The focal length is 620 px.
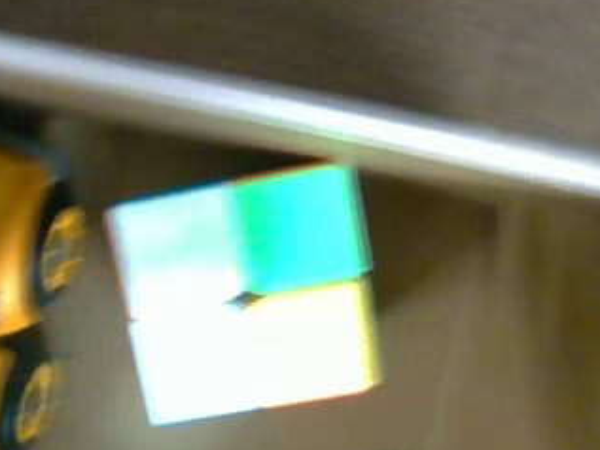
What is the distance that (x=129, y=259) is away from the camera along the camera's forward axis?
0.427ft

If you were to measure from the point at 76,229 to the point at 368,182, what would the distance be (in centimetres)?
8.6

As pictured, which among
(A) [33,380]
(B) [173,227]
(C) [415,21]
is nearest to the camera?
(B) [173,227]

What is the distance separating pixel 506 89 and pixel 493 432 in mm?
102

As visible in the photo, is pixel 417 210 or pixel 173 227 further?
pixel 417 210

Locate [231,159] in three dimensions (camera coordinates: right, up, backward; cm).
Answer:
(-2.0, 1.9, -18.1)

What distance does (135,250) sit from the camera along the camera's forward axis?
0.130 meters

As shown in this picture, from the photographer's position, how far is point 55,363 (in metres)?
0.179

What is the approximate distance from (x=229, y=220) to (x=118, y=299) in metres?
0.069

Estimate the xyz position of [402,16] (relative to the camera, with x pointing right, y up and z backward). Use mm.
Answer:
(29, 60, -183)

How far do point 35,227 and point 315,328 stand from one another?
7.3 cm

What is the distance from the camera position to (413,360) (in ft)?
0.618

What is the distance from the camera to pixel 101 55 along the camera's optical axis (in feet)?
0.588

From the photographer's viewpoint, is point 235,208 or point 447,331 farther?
point 447,331

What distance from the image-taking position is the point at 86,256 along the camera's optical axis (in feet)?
0.594

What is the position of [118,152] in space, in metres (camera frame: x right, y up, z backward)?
(-0.053, 0.021, -0.180)

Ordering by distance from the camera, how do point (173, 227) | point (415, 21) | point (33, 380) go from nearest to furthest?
point (173, 227), point (33, 380), point (415, 21)

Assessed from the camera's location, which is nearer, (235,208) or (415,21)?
(235,208)

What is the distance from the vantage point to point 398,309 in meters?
0.187

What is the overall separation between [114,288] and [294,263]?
7.4 centimetres

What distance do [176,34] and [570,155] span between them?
0.399 feet

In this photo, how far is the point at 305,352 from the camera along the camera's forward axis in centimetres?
13.3

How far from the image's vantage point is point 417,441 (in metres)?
0.190
